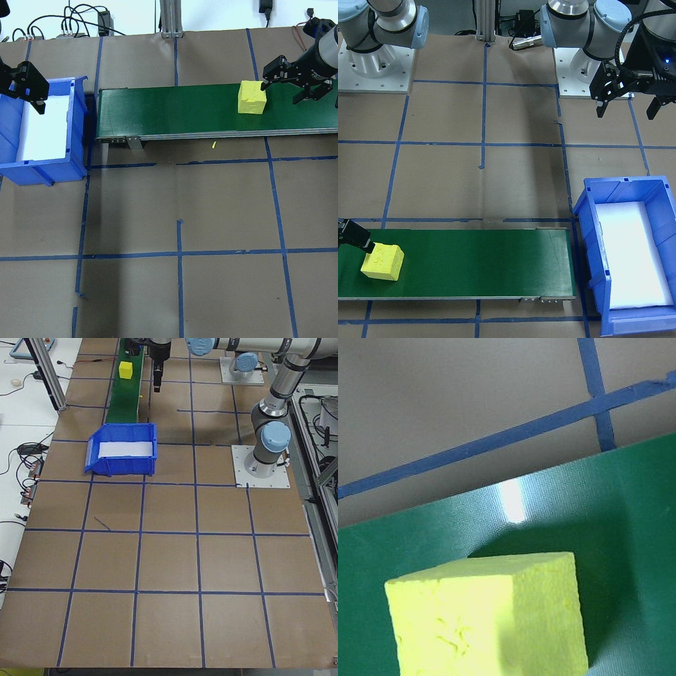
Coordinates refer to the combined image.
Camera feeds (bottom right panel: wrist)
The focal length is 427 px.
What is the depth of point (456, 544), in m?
0.230
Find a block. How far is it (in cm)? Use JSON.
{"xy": [487, 648], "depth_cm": 16.0}
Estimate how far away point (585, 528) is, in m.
0.201
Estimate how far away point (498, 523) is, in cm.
21.8
